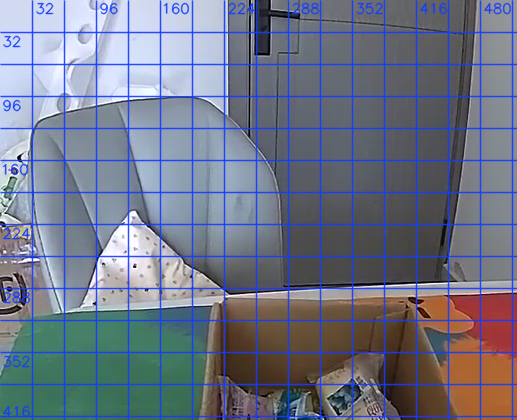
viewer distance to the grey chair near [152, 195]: 3.4 ft
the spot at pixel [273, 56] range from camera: 6.4 ft
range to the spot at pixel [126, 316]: 2.0 ft
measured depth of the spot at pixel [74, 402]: 1.5 ft
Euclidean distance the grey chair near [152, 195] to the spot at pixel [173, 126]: 0.4 ft
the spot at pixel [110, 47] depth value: 6.1 ft
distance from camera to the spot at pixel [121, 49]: 6.1 ft
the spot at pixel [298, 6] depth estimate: 6.2 ft
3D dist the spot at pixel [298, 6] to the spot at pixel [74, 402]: 5.5 ft
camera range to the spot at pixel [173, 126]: 3.5 ft
